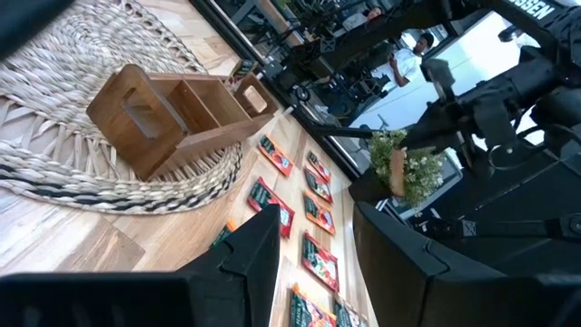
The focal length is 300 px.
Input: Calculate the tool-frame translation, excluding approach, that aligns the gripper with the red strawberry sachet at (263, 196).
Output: Go 4.9 centimetres to the left and 11.8 centimetres down.
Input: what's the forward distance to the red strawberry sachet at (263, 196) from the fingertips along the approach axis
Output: That'd be 26.2 centimetres.
